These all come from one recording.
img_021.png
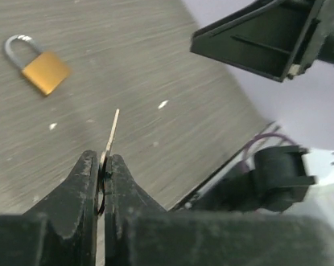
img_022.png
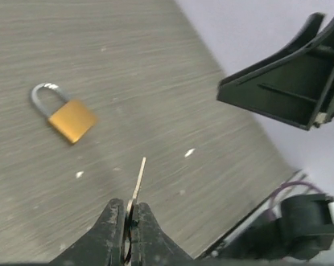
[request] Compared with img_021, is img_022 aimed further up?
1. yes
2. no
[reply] 1
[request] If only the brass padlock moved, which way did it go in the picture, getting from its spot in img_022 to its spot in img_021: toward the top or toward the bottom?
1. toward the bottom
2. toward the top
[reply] 2
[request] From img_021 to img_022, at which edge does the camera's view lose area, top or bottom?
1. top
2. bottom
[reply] 2
